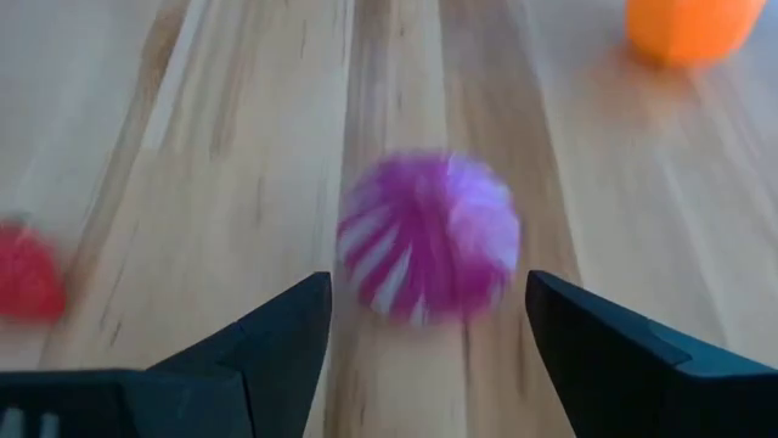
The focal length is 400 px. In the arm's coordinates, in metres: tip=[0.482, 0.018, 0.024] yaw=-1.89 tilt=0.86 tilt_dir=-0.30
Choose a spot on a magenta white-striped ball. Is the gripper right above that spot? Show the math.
Magenta white-striped ball: at (428, 237)
Going straight down, the gripper lands at: (436, 293)
Offset right in the image ≈ -0.002 m
Offset up in the image ≈ 0.014 m
Image right, in the arm's axes = (cos(yaw), sin(yaw)) = (cos(-1.89), sin(-1.89)) = (-0.314, -0.949)
Image up, in the arm's axes = (-sin(yaw), cos(yaw)) = (0.949, -0.314)
Move = offset right * image right + offset up * image up = -0.002 * (-0.314, -0.949) + 0.014 * (0.949, -0.314) = (0.014, -0.002) m
Target = tip + move = (0.482, 0.018) + (0.014, -0.002) = (0.496, 0.016) m
Length of the move = sqrt(0.014^2 + (-0.002)^2) = 0.014 m
Lined up (within 0.02 m)? 0.014 < 0.02, so yes
